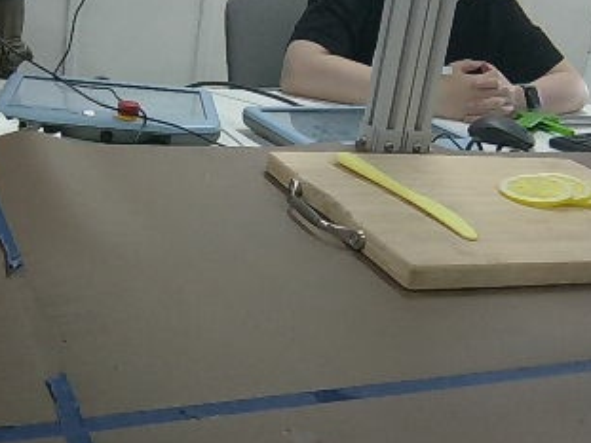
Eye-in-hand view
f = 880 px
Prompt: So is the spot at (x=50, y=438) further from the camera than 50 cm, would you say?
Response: No.

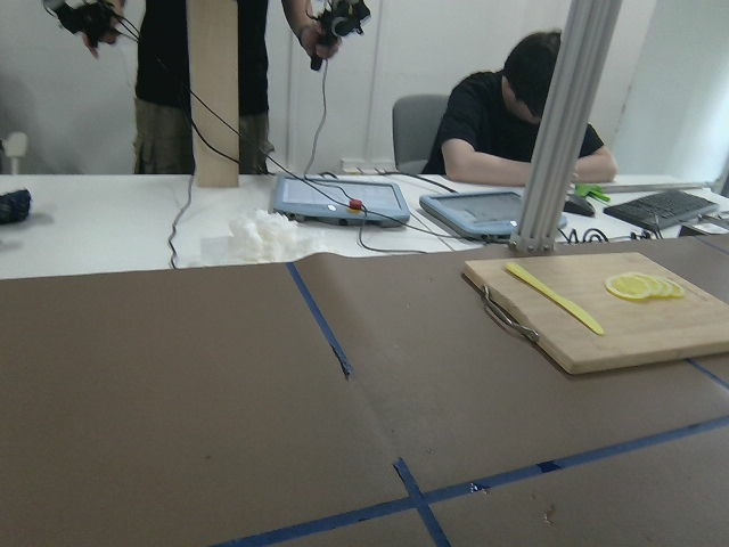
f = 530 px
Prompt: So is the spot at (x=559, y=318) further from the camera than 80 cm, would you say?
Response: No.

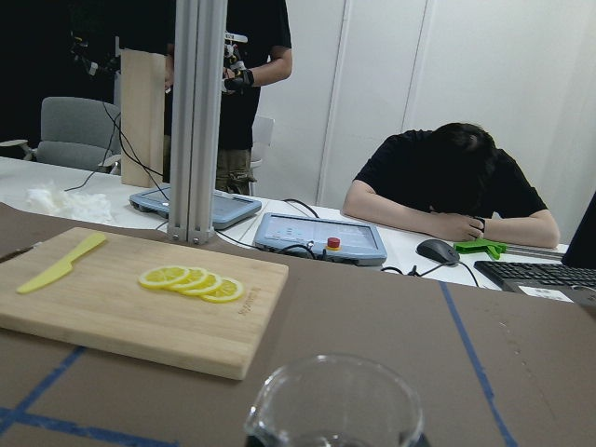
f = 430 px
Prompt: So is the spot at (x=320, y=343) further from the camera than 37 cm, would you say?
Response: Yes.

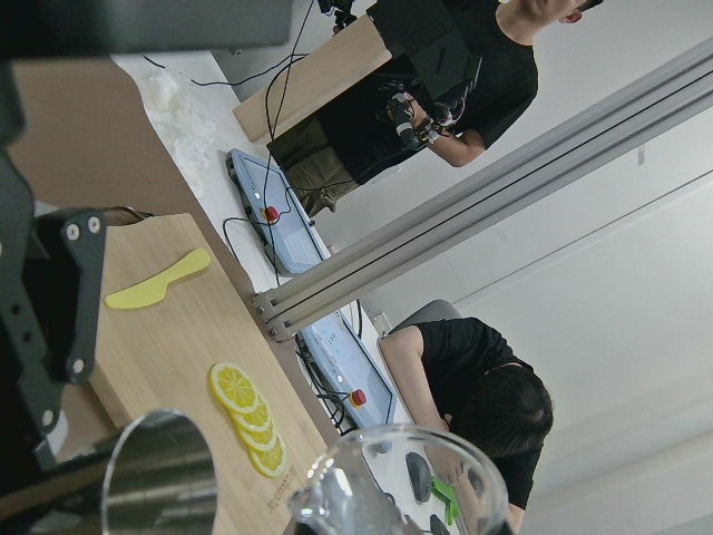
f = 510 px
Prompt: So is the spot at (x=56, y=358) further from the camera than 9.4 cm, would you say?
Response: Yes.

